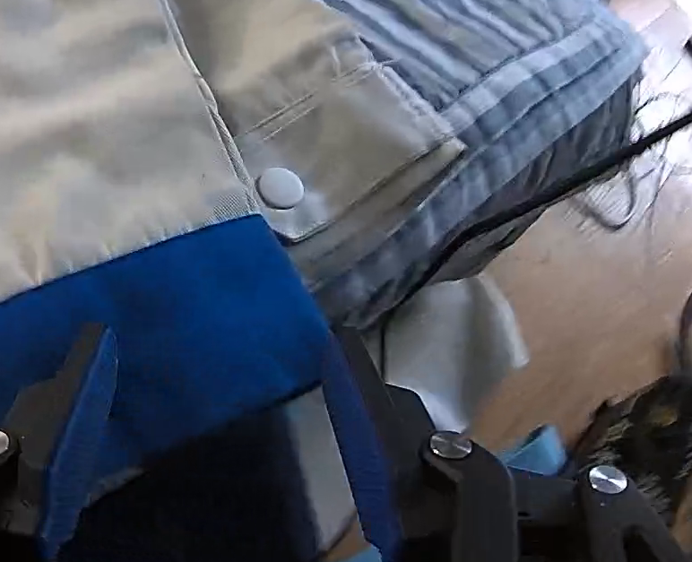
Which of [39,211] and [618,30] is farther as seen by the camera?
[618,30]

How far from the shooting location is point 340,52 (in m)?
0.191

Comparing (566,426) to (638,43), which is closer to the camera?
(638,43)

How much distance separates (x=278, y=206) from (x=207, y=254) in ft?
0.111

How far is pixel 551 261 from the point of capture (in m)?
0.686

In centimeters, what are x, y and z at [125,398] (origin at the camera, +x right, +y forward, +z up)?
(-5.1, 12.2, -2.9)

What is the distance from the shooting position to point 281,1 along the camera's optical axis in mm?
201

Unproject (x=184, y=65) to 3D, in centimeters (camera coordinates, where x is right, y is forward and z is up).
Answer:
(-5.4, 17.3, 7.4)

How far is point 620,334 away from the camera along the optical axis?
2.225ft

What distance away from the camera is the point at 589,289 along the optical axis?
0.690 m

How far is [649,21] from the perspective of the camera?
44.49 inches

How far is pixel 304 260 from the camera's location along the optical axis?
0.170 m

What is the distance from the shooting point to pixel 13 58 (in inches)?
6.31

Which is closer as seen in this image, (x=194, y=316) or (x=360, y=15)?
(x=194, y=316)

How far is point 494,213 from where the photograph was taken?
0.241 meters

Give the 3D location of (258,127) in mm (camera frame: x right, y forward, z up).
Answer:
(-29, 179, 52)

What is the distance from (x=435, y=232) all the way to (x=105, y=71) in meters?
0.135

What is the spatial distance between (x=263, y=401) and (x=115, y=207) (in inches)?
2.64

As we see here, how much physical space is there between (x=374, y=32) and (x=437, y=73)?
34mm

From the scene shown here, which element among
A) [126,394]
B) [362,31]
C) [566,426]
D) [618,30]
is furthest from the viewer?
[566,426]

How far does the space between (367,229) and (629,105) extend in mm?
263

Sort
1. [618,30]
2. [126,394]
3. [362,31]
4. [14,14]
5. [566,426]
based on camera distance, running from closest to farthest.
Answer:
[126,394], [14,14], [362,31], [618,30], [566,426]

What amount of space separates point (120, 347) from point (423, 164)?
0.378 ft
